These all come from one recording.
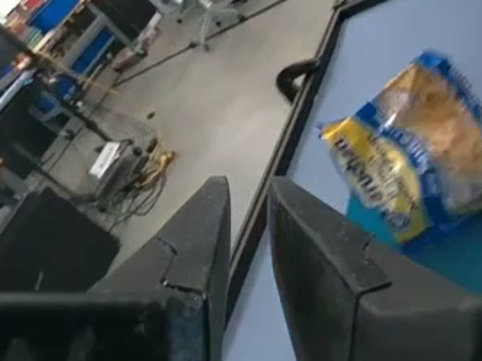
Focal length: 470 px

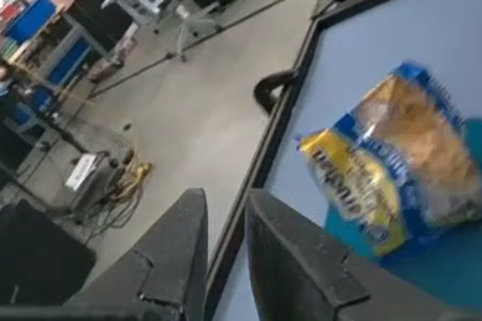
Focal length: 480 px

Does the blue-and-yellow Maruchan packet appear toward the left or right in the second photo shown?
right
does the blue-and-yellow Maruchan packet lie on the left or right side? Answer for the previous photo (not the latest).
right
